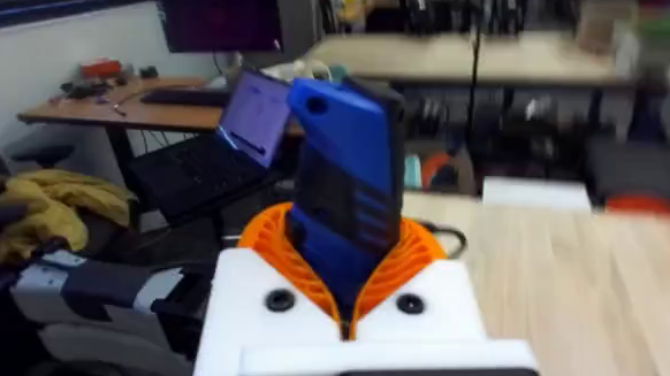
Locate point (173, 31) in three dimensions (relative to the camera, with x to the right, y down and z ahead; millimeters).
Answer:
(-777, -754, 2016)

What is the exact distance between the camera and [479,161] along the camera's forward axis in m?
2.020

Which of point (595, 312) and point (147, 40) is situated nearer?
point (595, 312)

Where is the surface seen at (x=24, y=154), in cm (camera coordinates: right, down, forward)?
(-122.5, -13.2, 166.2)

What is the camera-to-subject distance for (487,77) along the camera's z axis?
1902 millimetres

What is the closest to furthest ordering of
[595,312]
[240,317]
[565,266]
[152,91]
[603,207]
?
[240,317] < [595,312] < [565,266] < [603,207] < [152,91]

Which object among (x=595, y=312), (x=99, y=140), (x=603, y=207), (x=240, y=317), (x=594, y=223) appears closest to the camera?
(x=240, y=317)

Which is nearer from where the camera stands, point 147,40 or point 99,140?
point 99,140

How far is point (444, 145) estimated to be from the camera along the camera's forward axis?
1162 mm

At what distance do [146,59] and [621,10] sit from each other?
2423mm

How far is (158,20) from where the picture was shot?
2388 millimetres

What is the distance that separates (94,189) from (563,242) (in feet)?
5.001

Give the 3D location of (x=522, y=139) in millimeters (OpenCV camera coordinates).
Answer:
(968, -251, 2176)

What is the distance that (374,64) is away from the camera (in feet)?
6.988

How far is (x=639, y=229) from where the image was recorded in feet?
2.414

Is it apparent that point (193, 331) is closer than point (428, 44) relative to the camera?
Yes

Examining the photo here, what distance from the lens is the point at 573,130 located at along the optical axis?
2.011 m

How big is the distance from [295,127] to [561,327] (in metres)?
0.996

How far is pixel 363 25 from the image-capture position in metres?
3.326

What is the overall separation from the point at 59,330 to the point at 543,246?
694mm

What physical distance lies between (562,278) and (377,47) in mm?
2037

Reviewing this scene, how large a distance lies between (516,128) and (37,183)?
6.872 feet

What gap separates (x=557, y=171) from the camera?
1.898 metres
